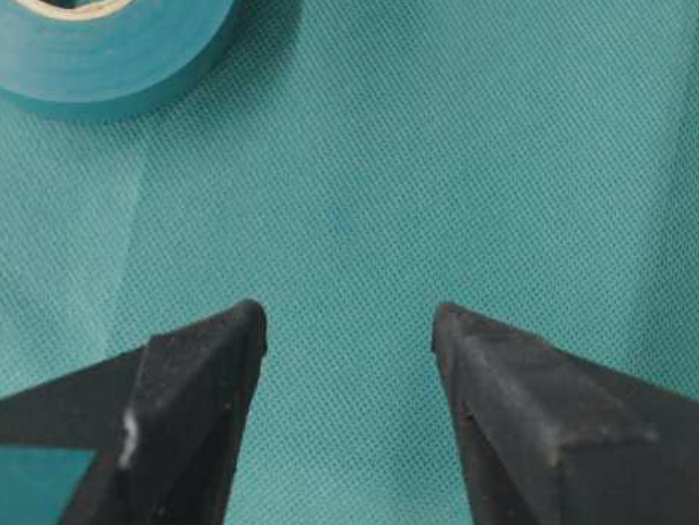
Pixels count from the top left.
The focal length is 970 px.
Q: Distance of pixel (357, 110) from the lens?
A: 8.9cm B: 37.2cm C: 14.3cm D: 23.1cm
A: D
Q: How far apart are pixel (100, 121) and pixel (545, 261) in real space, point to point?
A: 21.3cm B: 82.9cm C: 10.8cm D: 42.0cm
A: C
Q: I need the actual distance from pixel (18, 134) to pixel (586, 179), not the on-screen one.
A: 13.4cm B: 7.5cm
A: A
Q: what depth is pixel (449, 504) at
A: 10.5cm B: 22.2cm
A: B
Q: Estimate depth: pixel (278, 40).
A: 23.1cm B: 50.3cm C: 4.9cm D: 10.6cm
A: A
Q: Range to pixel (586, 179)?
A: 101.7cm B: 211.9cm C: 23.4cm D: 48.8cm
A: C
